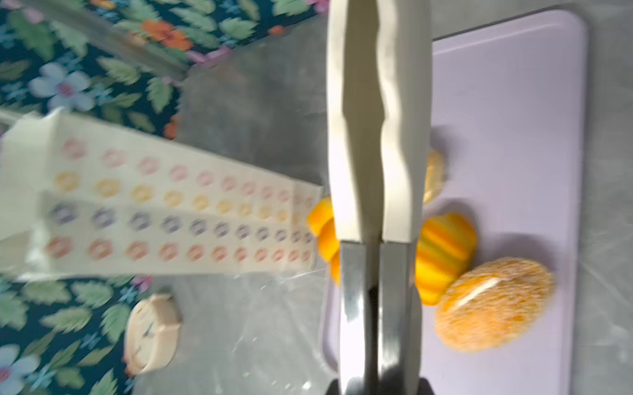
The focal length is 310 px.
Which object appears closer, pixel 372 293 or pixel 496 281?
pixel 372 293

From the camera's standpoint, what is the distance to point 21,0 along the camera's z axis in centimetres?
69.2

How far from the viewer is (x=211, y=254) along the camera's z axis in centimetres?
33.3

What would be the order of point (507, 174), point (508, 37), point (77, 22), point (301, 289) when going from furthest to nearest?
point (77, 22) > point (301, 289) > point (508, 37) > point (507, 174)

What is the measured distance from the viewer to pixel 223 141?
66.1cm

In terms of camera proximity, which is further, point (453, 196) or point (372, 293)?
point (453, 196)

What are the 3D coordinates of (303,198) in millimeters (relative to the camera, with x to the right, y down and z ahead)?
(-12, 2, 421)

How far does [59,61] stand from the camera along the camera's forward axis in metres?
0.733

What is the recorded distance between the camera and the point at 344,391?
0.069 meters

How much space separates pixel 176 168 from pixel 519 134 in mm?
326

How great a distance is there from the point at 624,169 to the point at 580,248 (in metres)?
0.072

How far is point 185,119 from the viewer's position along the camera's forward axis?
0.786 m

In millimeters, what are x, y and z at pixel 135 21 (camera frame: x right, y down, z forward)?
(-343, -320, 716)

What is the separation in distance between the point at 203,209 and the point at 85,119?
105mm

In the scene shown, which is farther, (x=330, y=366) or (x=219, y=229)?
(x=330, y=366)

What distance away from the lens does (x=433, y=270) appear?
0.273m

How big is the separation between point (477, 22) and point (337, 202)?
0.377 metres

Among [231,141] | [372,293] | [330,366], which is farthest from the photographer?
[231,141]

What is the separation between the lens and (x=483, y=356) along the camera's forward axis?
265mm

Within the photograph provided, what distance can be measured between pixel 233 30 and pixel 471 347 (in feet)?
2.157

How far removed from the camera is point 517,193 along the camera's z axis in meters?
0.272

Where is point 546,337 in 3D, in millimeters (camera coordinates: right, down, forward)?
(200, 115, 234)

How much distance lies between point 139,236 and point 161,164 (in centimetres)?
6.0
